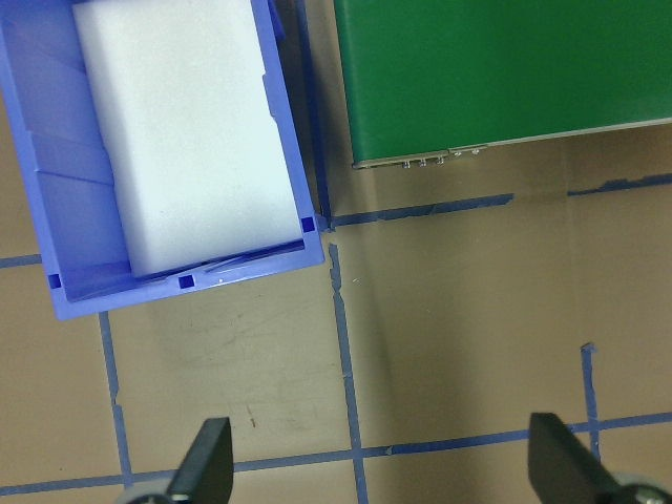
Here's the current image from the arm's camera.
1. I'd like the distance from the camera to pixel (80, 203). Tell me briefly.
Approximately 41.9 cm.
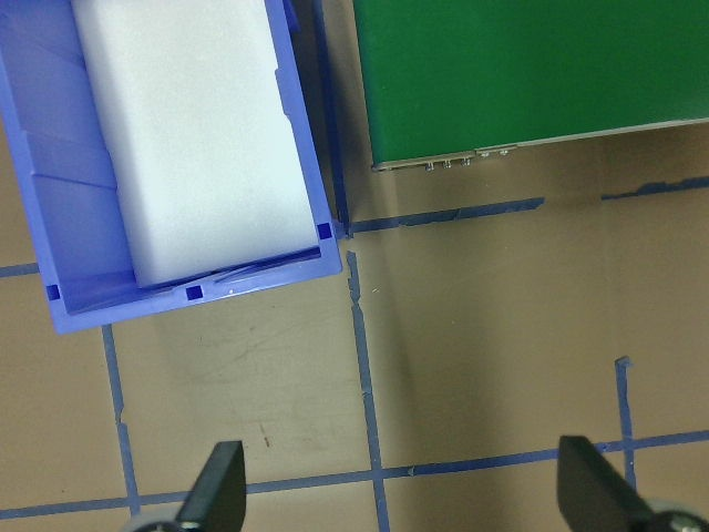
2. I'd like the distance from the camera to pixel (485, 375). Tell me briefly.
Approximately 49.2 cm.
